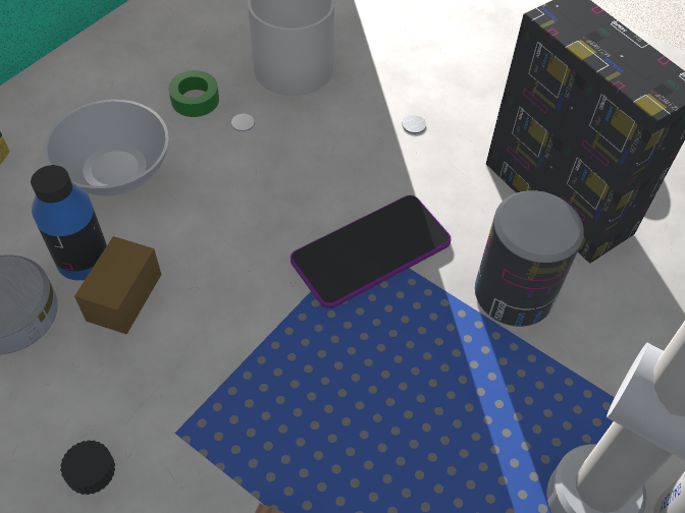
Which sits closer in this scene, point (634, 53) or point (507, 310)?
point (634, 53)

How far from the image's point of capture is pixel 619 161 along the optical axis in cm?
66.9

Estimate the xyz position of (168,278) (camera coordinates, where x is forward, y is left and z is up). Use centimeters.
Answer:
(75.0, 16.0, -2.0)

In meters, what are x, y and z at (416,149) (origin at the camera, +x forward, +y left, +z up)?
(0.850, -0.078, 0.113)

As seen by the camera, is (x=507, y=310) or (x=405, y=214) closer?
(x=507, y=310)

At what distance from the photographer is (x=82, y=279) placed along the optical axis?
0.745m

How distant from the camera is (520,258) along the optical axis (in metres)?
0.644

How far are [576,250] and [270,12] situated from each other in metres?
0.452

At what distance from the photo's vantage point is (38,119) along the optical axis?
2.825 ft

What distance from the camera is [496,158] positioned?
0.817 metres

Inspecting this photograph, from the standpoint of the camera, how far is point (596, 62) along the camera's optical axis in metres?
0.649

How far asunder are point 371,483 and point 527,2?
0.645 metres

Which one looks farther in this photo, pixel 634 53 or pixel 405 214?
pixel 405 214

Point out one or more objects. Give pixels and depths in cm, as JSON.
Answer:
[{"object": "cap", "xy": [88, 467], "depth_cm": 62.8}, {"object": "coin", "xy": [414, 124], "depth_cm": 86.8}, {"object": "box", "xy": [591, 118], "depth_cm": 67.3}, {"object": "phone", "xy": [369, 250], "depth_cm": 76.2}]

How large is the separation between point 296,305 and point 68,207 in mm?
212

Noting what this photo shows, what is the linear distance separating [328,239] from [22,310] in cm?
27.5

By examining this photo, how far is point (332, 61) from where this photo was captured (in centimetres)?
89.9

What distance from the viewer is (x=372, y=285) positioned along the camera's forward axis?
743 millimetres
